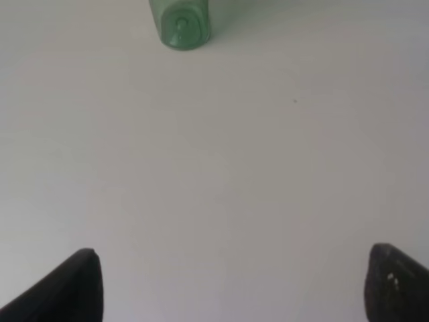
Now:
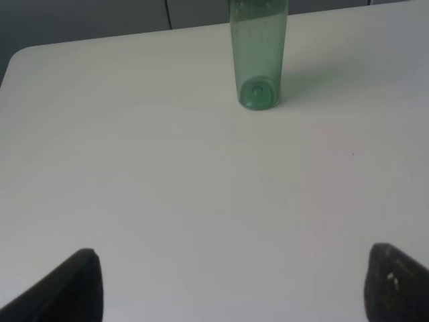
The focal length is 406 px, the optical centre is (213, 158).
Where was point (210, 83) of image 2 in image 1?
[122, 14]
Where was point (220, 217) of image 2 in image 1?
[153, 198]
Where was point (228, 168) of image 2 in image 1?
[156, 133]
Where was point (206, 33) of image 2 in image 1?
out of view
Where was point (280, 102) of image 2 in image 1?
[211, 36]
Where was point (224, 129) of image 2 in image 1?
[146, 79]
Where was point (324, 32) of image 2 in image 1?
out of view
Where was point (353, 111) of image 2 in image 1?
[295, 43]
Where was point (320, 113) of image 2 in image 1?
[257, 49]
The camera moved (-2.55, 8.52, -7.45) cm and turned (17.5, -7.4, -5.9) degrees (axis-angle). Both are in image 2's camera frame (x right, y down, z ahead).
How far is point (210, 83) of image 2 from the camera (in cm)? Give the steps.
In image 1: (122, 14)
Lens distortion: small
Without the rotation = (122, 14) rotated by (-17.5, 7.4, 5.9) degrees = (188, 140)
Disparity in y = 140 - 83 = 57 px
Pixels from centre = 140 - 158 = -18 px
Depth = (focal length * move down - pixels from centre * move ahead) / disparity = (406 * 8.52 - (-18) * (-7.45)) / 57 = (3459.12 - 134.1) / 57 = 3325.02 / 57 = 58.3 cm
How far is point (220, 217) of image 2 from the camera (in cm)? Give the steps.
In image 1: (153, 198)
Lens distortion: small
Without the rotation = (153, 198) rotated by (-17.5, 7.4, 5.9) degrees = (193, 326)
Disparity in y = 326 - 217 = 109 px
Pixels from centre = 326 - 158 = 168 px
Depth = (focal length * move down - pixels from centre * move ahead) / disparity = (406 * 8.52 - 168 * (-7.45)) / 109 = (3459.12 - (-1251.6)) / 109 = 4710.72 / 109 = 43.2 cm
